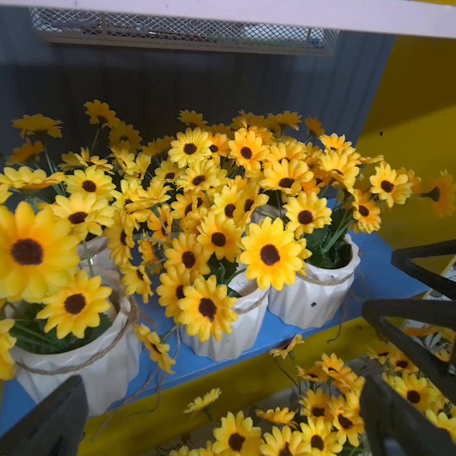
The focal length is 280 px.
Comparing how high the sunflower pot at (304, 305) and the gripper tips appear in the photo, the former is higher.
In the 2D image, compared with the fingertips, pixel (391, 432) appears lower.
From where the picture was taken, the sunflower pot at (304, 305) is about 280mm away.
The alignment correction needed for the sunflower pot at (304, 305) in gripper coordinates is 82mm right and 102mm down.
